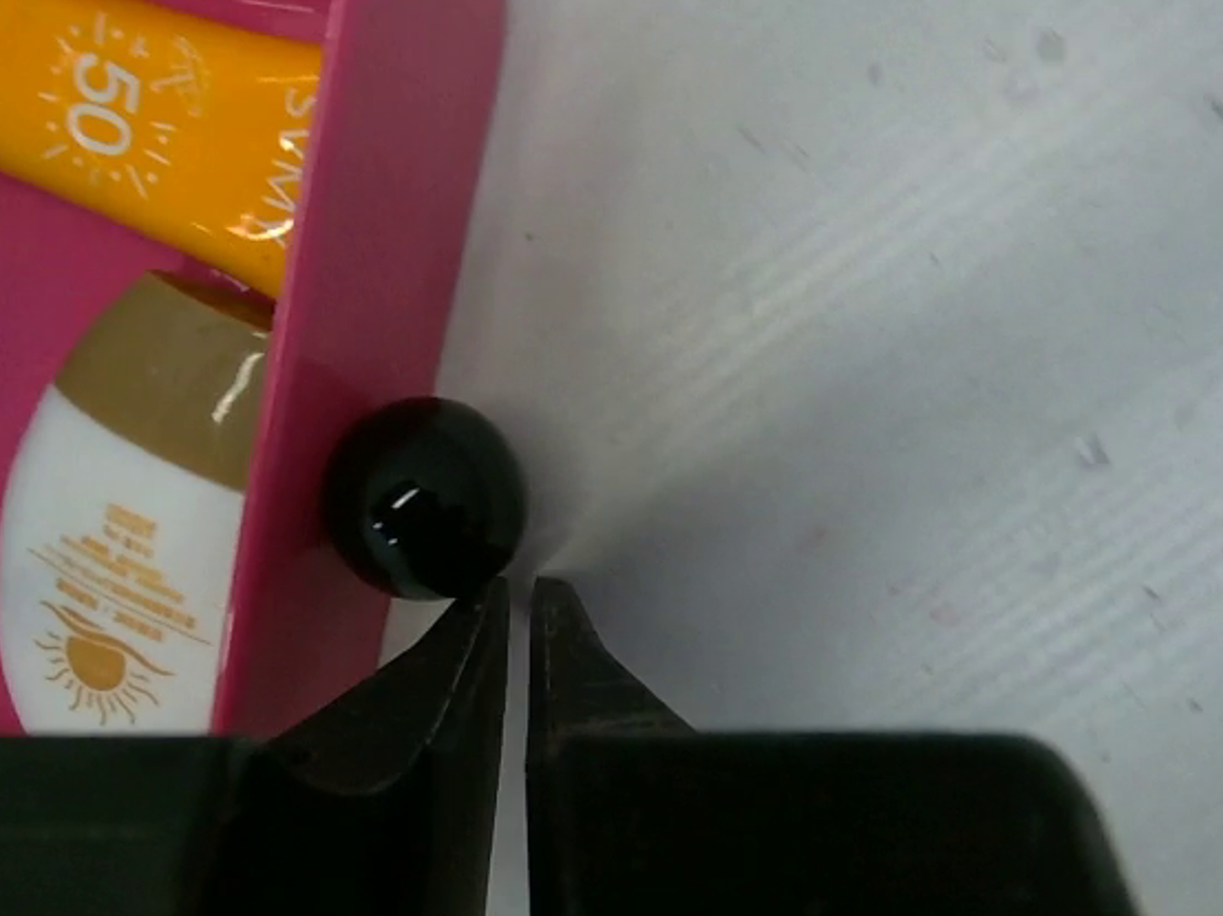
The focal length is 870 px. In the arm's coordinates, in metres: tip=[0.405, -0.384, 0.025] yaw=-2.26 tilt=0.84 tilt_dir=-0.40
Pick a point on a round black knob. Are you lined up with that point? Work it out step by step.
Round black knob: pixel (424, 497)
Spot straight below the gripper: (519, 595)
Error right in the picture ≈ -0.002 m
Error up in the picture ≈ 0.020 m
Picture right, in the arm's axes = (cos(yaw), sin(yaw)) = (cos(-2.26), sin(-2.26)) = (-0.636, -0.772)
Picture up, in the arm's axes = (-sin(yaw), cos(yaw)) = (0.772, -0.636)
Move = error right × picture right + error up × picture up = -0.002 × (-0.636, -0.772) + 0.020 × (0.772, -0.636) = (0.017, -0.011) m
Target = tip + move = (0.405, -0.384) + (0.017, -0.011) = (0.422, -0.395) m
Length of the move = √(0.017² + (-0.011)²) = 0.02025 m
Lined up (within 0.02 m)? 0.02025 ≥ 0.02, so no
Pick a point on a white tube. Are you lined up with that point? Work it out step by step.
White tube: pixel (104, 557)
Spot straight below the gripper: (519, 595)
Error right in the picture ≈ -0.061 m
Error up in the picture ≈ 0.008 m
Picture right, in the arm's axes = (cos(yaw), sin(yaw)) = (cos(-2.26), sin(-2.26)) = (-0.636, -0.772)
Picture up, in the arm's axes = (-sin(yaw), cos(yaw)) = (0.772, -0.636)
Move = error right × picture right + error up × picture up = -0.061 × (-0.636, -0.772) + 0.008 × (0.772, -0.636) = (0.045, 0.042) m
Target = tip + move = (0.405, -0.384) + (0.045, 0.042) = (0.450, -0.342) m
Length of the move = √(0.045² + 0.042²) = 0.062 m
Lined up (within 0.02 m)? 0.062 ≥ 0.02, so no
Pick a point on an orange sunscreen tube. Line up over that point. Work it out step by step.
Orange sunscreen tube: pixel (104, 115)
Spot straight below the gripper: (519, 595)
Error right in the picture ≈ -0.061 m
Error up in the picture ≈ 0.078 m
Picture right, in the arm's axes = (cos(yaw), sin(yaw)) = (cos(-2.26), sin(-2.26)) = (-0.636, -0.772)
Picture up, in the arm's axes = (-sin(yaw), cos(yaw)) = (0.772, -0.636)
Move = error right × picture right + error up × picture up = -0.061 × (-0.636, -0.772) + 0.078 × (0.772, -0.636) = (0.099, -0.003) m
Target = tip + move = (0.405, -0.384) + (0.099, -0.003) = (0.504, -0.387) m
Length of the move = √(0.099² + (-0.003)²) = 0.099 m
Lined up before moving (within 0.02 m)? 0.099 ≥ 0.02, so no
